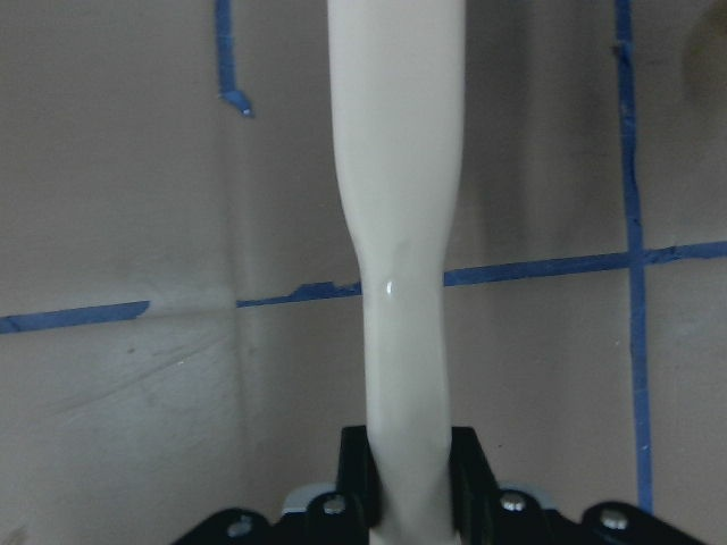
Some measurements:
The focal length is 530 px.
point (63, 313) distance from lens (centimeters) = 31.8
point (632, 73) z distance from camera (centimeters) = 32.4
lens-to-point (445, 99) distance (centimeters) = 14.5
range point (445, 99) to point (63, 313) (centimeters) = 27.7
distance from camera to point (660, 22) (centimeters) = 32.3
more distant: point (278, 219) or point (417, 278) = point (278, 219)
